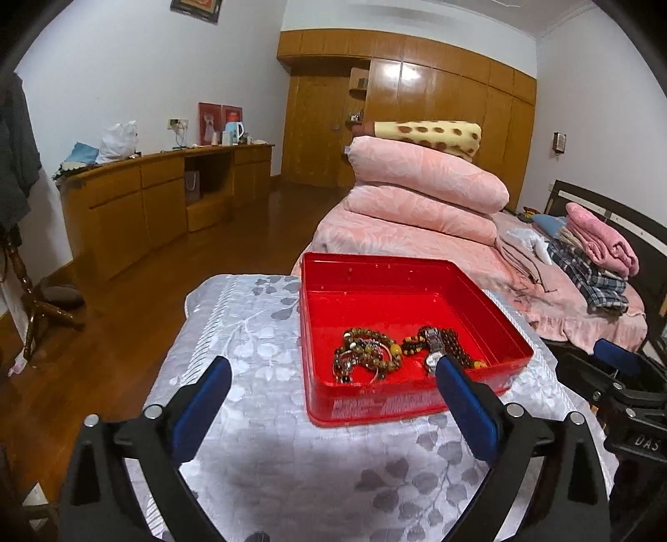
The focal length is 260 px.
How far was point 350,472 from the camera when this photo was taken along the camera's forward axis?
169mm

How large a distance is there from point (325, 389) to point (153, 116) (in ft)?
7.332

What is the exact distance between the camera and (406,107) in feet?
8.318

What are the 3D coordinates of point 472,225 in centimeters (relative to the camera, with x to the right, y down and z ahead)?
(53.6, -22.7, 87.4)

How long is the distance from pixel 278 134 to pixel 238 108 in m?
1.117

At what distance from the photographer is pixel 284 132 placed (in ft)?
11.303

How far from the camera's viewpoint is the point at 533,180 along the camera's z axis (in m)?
2.313

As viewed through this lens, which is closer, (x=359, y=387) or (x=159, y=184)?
(x=359, y=387)

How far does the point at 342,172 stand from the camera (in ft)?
11.328

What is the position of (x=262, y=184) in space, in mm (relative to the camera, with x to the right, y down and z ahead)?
(-759, -1055, 2511)

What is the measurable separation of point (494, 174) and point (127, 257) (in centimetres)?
385.8

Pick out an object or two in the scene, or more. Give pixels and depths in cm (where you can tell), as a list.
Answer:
- long wooden cabinet (146, 196): 114.0 cm
- red box (417, 400): 20.0 cm
- bed (417, 234): 88.0 cm
- grey leaf-patterned cloth (292, 480): 15.8 cm
- darker bead string (452, 346)

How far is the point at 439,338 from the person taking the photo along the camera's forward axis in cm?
29.9

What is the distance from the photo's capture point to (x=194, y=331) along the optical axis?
284 mm

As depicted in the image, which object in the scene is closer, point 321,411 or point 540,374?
point 321,411

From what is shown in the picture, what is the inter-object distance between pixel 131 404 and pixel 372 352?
2.791 feet

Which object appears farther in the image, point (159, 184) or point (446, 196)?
point (159, 184)

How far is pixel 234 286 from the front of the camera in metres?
0.378
